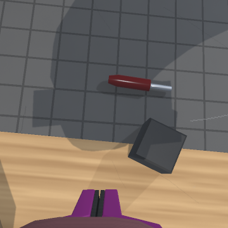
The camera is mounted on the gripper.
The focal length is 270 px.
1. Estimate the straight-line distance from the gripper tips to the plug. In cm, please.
10.5cm from the fingertips.
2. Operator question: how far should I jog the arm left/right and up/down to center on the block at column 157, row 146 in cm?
I'd say 3.5cm right and 1.7cm up.
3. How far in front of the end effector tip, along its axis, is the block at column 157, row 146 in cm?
About 5.0cm, forward only.
